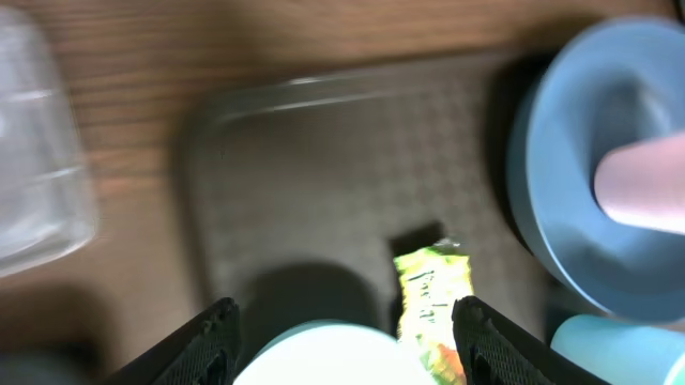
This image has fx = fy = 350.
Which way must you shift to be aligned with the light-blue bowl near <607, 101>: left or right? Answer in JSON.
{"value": "right"}

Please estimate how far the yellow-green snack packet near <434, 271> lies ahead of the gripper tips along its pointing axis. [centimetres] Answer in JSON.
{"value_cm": 10.9}

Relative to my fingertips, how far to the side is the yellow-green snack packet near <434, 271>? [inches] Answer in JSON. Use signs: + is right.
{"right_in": 2.3}

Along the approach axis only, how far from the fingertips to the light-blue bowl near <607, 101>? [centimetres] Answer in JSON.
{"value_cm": 21.2}

